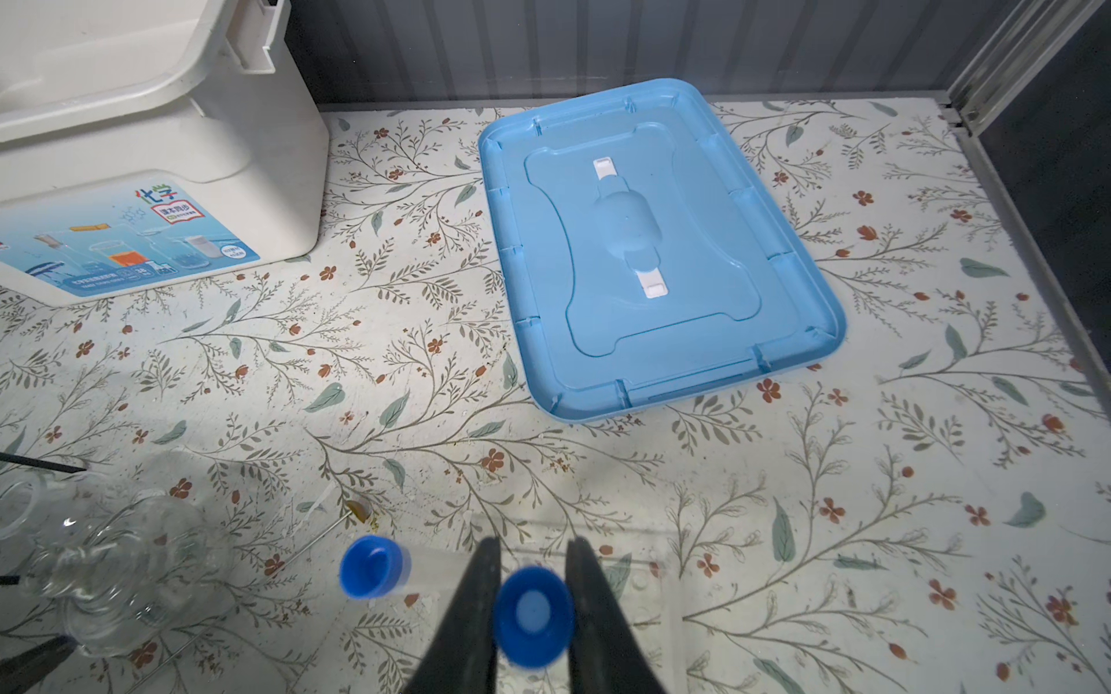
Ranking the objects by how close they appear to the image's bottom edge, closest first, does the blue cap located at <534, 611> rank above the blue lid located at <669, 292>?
yes

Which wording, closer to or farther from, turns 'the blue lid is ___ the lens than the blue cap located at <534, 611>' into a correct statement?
farther from

